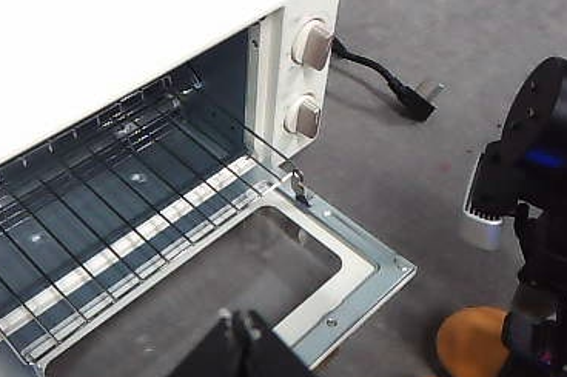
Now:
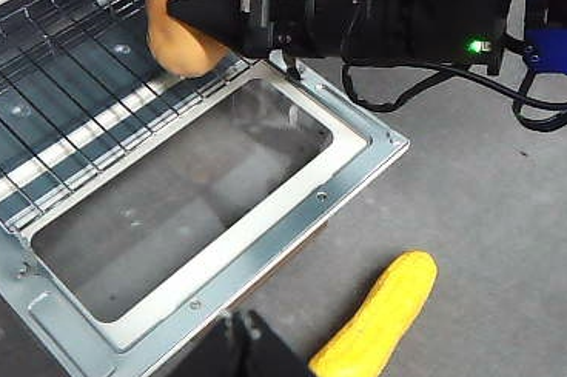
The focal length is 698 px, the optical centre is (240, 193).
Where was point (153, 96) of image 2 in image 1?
[166, 224]
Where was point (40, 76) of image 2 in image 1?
[59, 205]
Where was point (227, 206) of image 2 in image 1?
hidden
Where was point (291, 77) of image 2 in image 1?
[300, 204]
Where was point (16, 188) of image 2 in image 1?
[32, 316]
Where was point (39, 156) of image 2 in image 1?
[56, 284]
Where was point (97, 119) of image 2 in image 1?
[113, 246]
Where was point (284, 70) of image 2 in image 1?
[292, 197]
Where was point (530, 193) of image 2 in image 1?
hidden
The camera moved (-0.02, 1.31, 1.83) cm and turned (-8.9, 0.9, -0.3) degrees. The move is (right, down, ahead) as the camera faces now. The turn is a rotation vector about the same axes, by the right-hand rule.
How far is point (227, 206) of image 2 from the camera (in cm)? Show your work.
In image 1: hidden, so can't triangulate
Estimated depth ≈ 54.6 cm
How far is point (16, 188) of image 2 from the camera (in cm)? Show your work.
In image 1: (32, 316)
Lens distortion: small
Without the rotation = (32, 316) rotated by (8.9, -0.9, 0.3) degrees = (23, 206)
Shift in y = 206 - 188 = 18 px
Pixels from centre = 206 - 193 = 13 px
Depth = (focal length · move down - pixels from centre · move ahead) / shift = (698 · 1.31 - 13 · 1.83) / 18 = (914.38 - 23.79) / 18 = 890.59 / 18 = 49.5 cm
